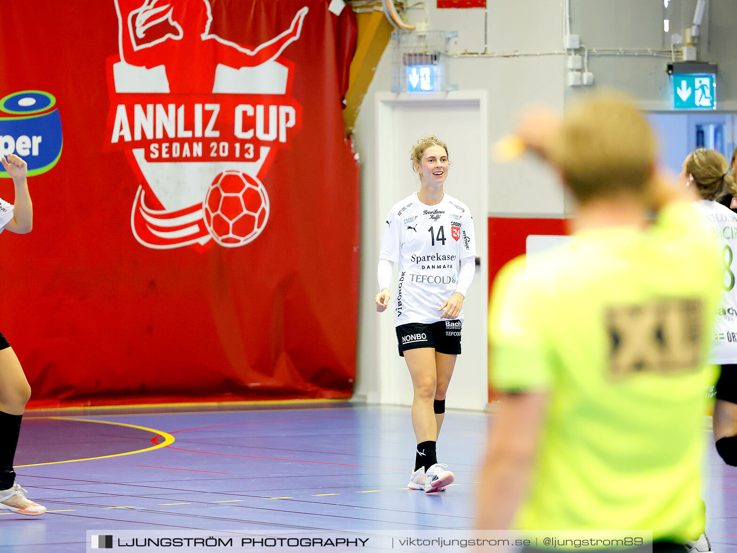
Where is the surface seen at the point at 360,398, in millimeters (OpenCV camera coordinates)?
(-85, 1227, 23078)

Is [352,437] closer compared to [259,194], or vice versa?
[352,437]

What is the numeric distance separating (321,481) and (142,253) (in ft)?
25.4

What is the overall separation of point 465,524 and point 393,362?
1108 centimetres

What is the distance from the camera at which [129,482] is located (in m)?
14.3

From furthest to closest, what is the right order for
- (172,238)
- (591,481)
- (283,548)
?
(172,238) > (283,548) > (591,481)

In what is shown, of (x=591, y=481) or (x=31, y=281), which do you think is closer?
(x=591, y=481)

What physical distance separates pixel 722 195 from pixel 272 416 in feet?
16.2

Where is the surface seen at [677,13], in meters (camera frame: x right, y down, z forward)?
(2.90, -2.46, 21.48)

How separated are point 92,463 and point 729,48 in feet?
29.3

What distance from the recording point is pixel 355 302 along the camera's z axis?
22.9 metres

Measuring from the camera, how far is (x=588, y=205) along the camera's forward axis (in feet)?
12.8

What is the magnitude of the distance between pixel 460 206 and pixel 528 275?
10515 mm

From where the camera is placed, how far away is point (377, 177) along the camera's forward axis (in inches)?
885

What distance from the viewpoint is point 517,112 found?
20.8 metres

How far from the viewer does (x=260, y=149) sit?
22.3 metres

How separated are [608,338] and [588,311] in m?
0.07

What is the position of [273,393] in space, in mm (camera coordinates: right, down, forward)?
(-935, 1151, 22610)

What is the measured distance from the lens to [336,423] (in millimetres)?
20156

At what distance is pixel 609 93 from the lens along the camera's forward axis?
3.93m

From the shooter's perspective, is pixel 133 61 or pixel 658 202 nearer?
pixel 658 202

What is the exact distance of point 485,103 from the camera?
21.2 metres

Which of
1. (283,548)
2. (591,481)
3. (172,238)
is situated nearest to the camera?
(591,481)
